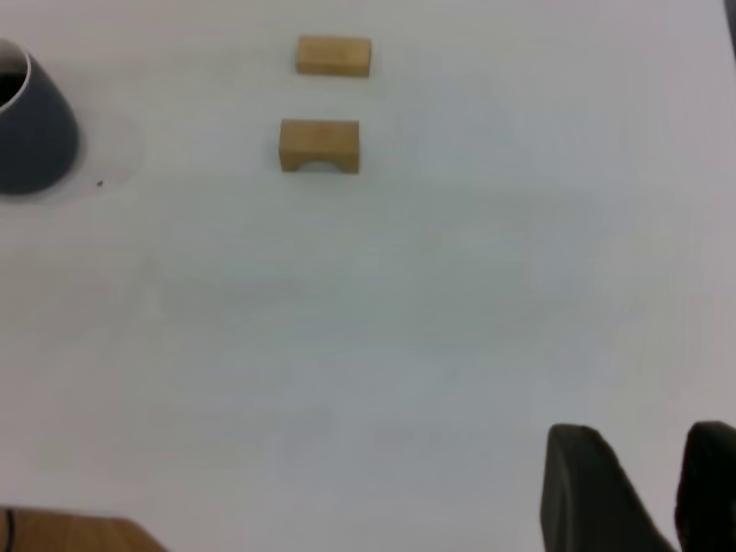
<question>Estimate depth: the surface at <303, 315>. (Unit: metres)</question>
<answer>0.507 m</answer>
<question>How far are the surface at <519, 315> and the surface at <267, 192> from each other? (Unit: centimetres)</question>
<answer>21.6 cm</answer>
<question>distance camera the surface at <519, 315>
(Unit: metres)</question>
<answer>0.511 m</answer>
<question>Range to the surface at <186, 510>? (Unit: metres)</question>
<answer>0.446 m</answer>
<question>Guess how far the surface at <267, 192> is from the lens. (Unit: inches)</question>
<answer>21.7 in</answer>
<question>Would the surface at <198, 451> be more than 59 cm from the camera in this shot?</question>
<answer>no</answer>
